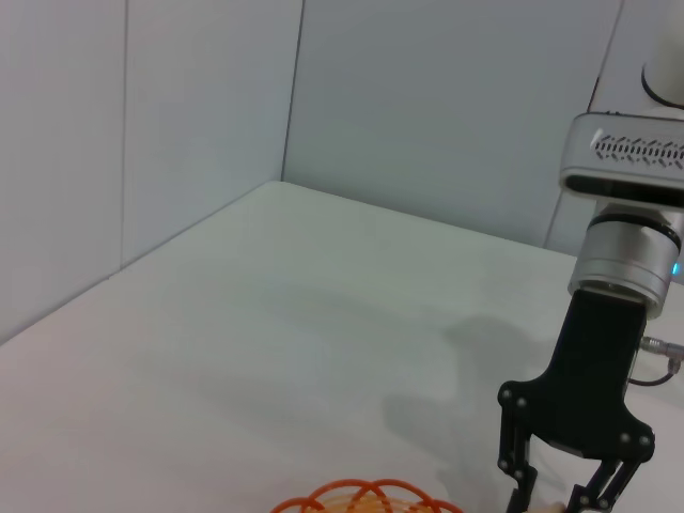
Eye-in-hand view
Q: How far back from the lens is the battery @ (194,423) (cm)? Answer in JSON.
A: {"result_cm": null}
Q: Where in the image can you see a grey wall? Answer in JSON.
A: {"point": [429, 106]}
Q: Calculate the distance from the spot at pixel (325,50) to the spot at pixel (523,466). Use cm. Answer in JSON.
A: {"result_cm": 64.5}
